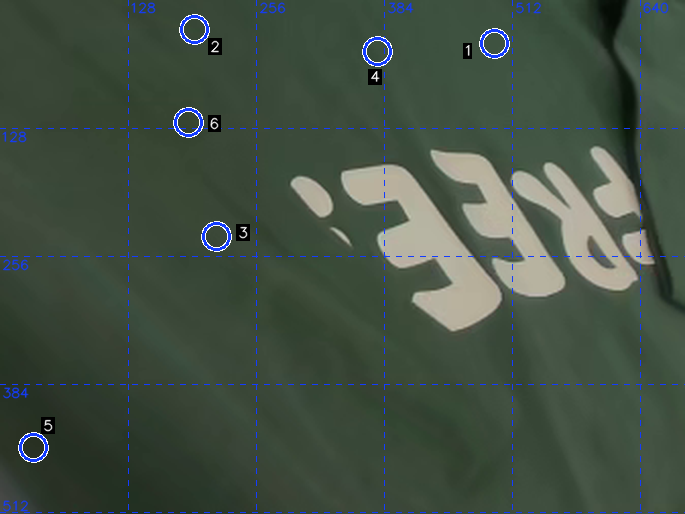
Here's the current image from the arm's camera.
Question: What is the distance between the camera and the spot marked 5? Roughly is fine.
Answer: Roughly 0.23m.

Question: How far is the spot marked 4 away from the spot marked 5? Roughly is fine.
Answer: Roughly 0.20m.

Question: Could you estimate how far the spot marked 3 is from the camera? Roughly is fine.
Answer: Roughly 0.30m.

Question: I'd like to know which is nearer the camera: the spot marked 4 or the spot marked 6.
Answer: The spot marked 6.

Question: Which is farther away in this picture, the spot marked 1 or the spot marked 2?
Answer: The spot marked 1.

